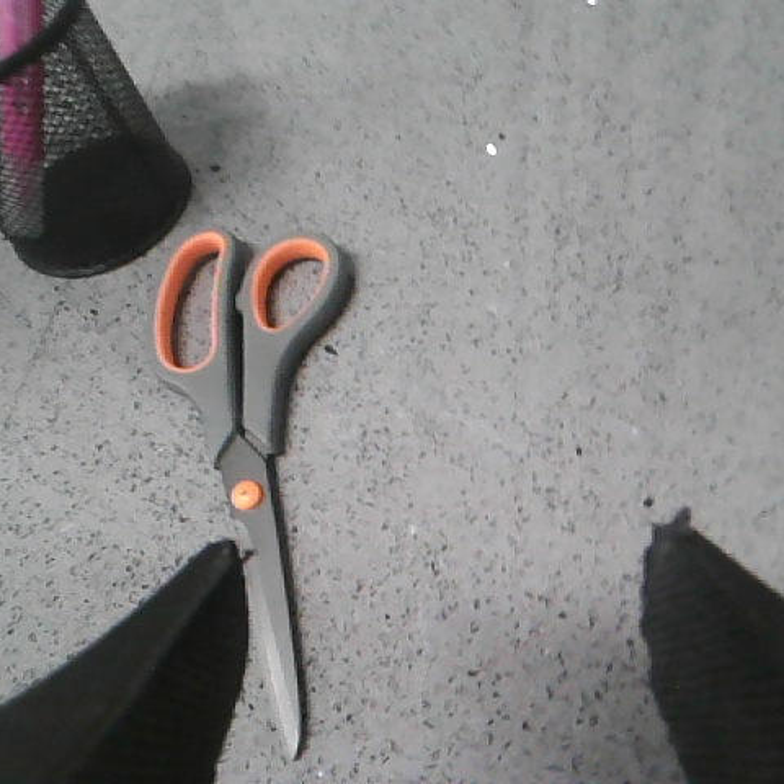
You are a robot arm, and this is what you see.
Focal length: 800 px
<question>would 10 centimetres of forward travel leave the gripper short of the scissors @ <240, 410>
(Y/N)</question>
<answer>Y</answer>
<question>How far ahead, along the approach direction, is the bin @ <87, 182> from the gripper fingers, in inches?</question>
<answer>9</answer>
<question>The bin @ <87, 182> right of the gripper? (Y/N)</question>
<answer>N</answer>
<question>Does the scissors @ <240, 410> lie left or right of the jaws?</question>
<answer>left</answer>
